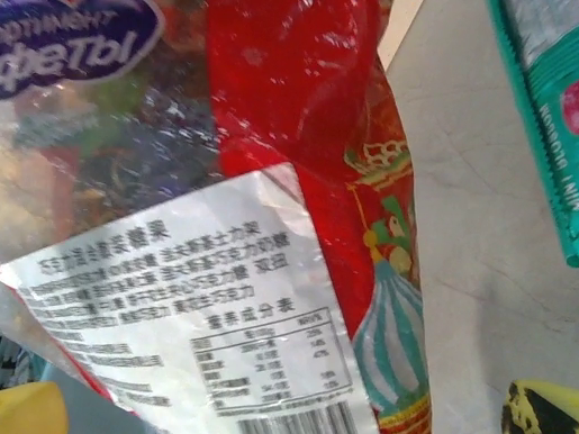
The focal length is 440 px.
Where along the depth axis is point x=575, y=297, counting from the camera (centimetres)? 17.2 centimetres
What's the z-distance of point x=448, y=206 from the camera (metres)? 0.226 metres
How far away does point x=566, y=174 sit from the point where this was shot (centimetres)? 14.8 centimetres
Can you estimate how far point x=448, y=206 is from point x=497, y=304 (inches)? 2.2 inches
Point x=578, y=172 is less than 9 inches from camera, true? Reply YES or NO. YES
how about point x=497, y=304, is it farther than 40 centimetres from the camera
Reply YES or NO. NO
